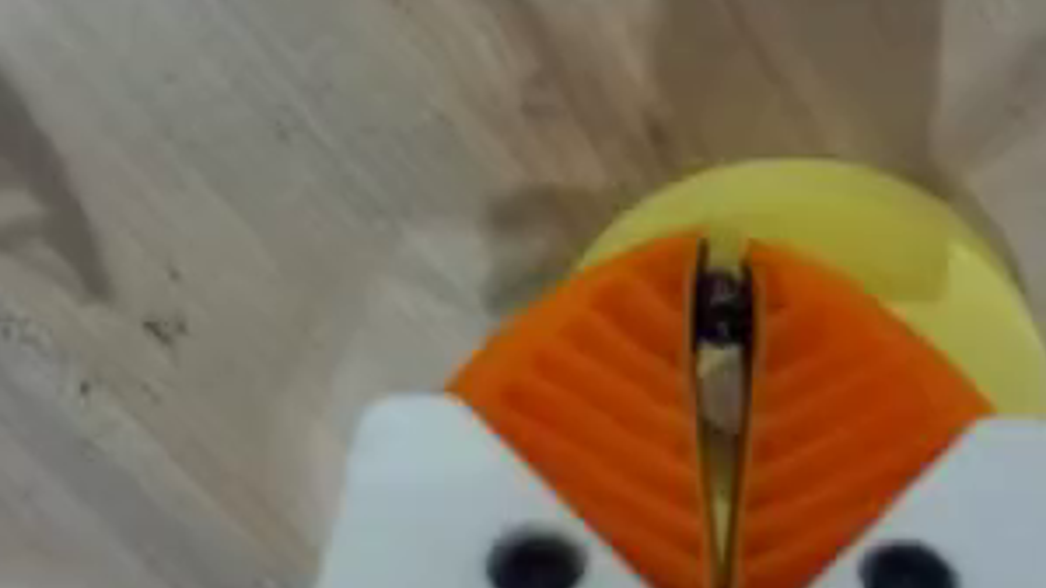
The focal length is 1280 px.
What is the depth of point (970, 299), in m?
0.199
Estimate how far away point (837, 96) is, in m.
0.206
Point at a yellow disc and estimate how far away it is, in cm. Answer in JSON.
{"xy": [970, 288], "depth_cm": 20.0}
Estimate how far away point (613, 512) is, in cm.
14.6
